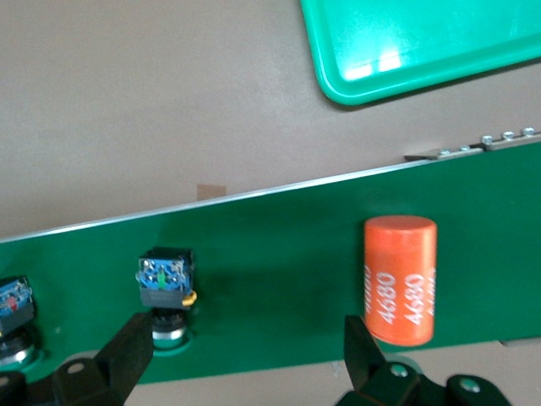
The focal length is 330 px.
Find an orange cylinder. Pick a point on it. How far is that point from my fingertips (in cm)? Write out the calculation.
Where the fingertips would meet: at (251, 323), depth ≈ 16.4 cm
Orange cylinder: at (400, 279), depth ≈ 21.3 cm
Forward = object depth - fingertip depth = 21.3 - 16.4 = 4.9 cm
Right of the fingertips ≈ 9.4 cm
Down from the fingertips ≈ -1.1 cm
Distance = √(forward² + right² + down²) = √(4.9² + 9.4² + (-1.1)²) = 10.7 cm
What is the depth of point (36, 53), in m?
0.318
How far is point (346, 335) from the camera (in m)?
0.143
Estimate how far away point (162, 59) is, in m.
0.309
